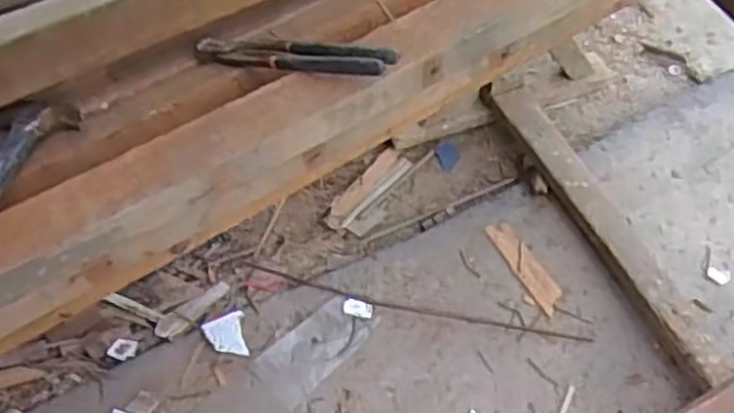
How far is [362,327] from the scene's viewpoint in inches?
58.86

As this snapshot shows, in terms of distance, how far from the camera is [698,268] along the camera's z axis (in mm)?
1534

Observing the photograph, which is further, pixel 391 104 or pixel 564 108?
pixel 564 108

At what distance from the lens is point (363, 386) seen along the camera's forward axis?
1.436 metres

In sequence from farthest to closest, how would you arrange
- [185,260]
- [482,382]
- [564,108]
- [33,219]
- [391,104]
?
[564,108], [185,260], [482,382], [391,104], [33,219]

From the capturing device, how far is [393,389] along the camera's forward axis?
4.694ft

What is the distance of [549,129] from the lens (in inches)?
67.43

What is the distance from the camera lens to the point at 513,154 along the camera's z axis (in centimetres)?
174.3

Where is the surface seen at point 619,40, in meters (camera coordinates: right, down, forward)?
(0.658, -0.433, 1.985)

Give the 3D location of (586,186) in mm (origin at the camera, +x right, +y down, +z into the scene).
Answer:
(464, -42, 1609)

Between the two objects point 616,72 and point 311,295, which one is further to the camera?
point 616,72

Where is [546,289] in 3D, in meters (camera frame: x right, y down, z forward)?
(0.360, 0.167, 1.528)

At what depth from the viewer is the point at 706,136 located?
1.732m

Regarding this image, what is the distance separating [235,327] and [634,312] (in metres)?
0.778

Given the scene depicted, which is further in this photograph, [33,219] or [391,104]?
[391,104]

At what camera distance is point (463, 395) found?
4.653 feet

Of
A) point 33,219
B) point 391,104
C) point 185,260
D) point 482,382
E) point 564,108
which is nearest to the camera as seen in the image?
point 33,219

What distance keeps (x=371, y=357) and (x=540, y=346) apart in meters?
0.324

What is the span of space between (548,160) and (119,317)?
954 mm

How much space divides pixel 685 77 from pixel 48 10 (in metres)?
1.603

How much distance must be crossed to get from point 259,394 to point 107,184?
858 millimetres

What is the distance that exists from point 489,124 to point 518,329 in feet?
1.720

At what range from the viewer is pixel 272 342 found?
1476 millimetres
